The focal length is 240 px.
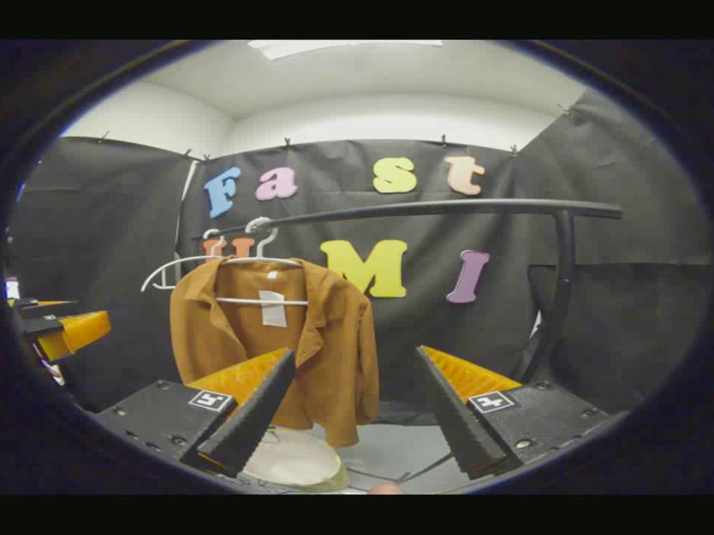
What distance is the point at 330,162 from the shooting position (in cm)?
87.8

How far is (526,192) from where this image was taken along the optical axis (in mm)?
780

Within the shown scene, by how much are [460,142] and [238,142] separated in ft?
3.473

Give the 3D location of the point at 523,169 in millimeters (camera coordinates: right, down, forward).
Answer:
(749, -511, 795)

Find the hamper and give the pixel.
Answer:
(294,461)

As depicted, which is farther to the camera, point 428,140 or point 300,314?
point 428,140

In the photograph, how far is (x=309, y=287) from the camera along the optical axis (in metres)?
0.377

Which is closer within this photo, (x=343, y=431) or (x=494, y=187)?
(x=343, y=431)

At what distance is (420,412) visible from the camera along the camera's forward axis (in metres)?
0.754

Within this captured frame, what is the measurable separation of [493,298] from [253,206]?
3.471ft

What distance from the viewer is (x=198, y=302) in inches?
15.21

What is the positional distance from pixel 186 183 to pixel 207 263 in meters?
0.810

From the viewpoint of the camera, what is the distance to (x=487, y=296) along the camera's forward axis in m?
0.849

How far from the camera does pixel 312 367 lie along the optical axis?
0.407m

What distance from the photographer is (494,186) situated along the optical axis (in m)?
0.854

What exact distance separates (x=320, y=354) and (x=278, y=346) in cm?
9.5

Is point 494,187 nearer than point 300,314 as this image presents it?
No

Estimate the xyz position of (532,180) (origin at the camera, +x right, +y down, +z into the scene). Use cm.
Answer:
(74.2, -42.1, 74.0)
